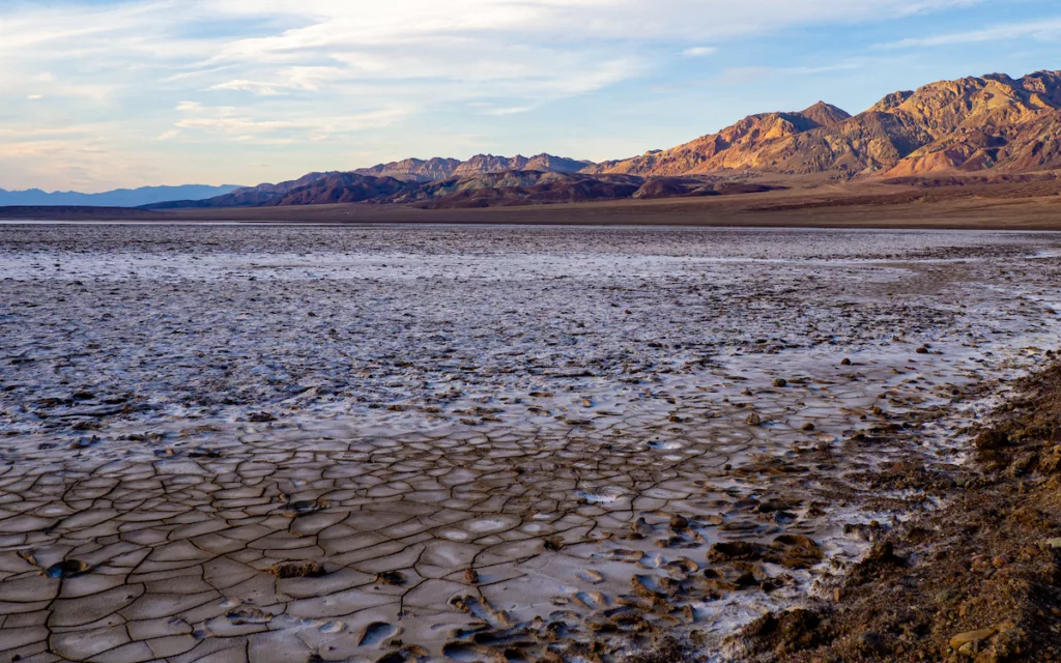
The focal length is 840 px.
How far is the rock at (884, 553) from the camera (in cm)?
399.6
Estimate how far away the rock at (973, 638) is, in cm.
295.7
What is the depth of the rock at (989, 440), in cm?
588.7
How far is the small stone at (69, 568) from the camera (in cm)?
395.5
